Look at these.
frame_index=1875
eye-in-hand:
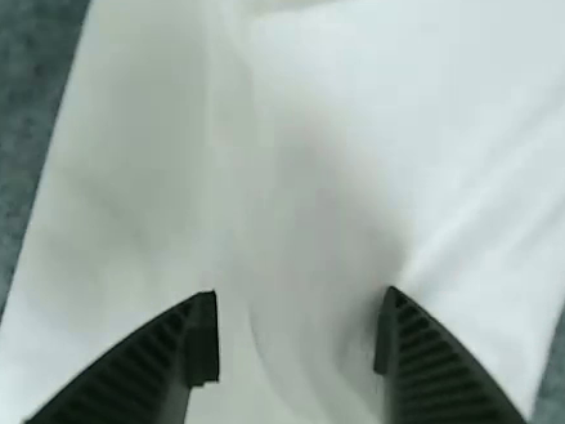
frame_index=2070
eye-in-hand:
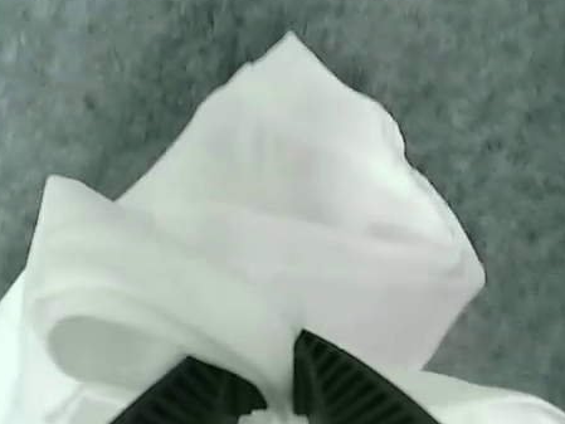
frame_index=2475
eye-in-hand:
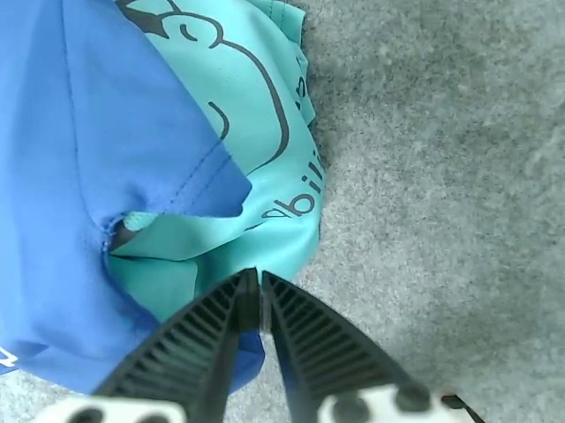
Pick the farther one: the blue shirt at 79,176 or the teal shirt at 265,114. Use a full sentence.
Looking at the blue shirt at 79,176 and the teal shirt at 265,114, the one further back is the teal shirt.
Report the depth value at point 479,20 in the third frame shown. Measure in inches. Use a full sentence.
The distance between the lens and point 479,20 in the third frame shown is 8.2 inches.
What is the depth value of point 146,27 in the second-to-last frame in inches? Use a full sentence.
Measured from the camera, point 146,27 in the second-to-last frame is 9.4 inches away.
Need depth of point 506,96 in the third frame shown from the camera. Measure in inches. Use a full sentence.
The camera is separated from point 506,96 in the third frame shown by 8.4 inches.
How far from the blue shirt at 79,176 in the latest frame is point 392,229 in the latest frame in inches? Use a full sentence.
The direct distance between point 392,229 in the latest frame and the blue shirt at 79,176 in the latest frame works out to 6.8 inches.
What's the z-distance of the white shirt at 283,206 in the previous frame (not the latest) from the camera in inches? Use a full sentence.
The camera is separated from the white shirt at 283,206 in the previous frame (not the latest) by 8.0 inches.
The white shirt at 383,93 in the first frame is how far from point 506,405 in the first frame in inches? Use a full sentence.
A string stretched from point 506,405 in the first frame to the white shirt at 383,93 in the first frame would measure 2.9 inches.
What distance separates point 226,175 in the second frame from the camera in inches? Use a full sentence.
The z-distance from the camera to point 226,175 in the second frame is 8.1 inches.
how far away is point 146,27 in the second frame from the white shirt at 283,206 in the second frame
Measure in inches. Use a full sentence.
Going straight from the white shirt at 283,206 in the second frame to point 146,27 in the second frame covers 3.9 inches.
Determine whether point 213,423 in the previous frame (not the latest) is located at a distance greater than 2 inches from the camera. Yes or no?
Yes.
